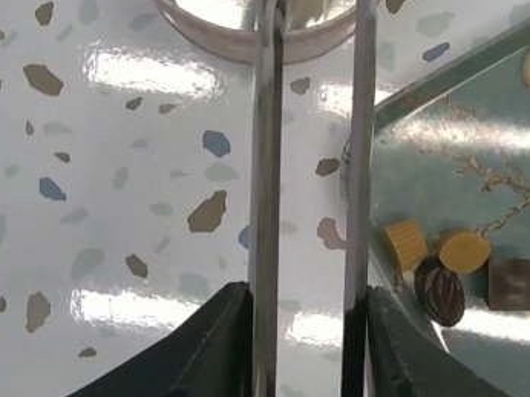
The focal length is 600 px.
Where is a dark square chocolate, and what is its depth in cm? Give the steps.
Location: (515, 276)
Endpoints: (513, 259), (513, 310)
Size in the image = 310 - 259 = 51 px
Real size ~ 2.6 cm
Depth = focal length * real size / size in the image = 600 * 2.6 / 51 = 30.6 cm
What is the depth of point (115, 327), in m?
0.308
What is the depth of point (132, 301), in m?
0.308
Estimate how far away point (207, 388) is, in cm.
9.9
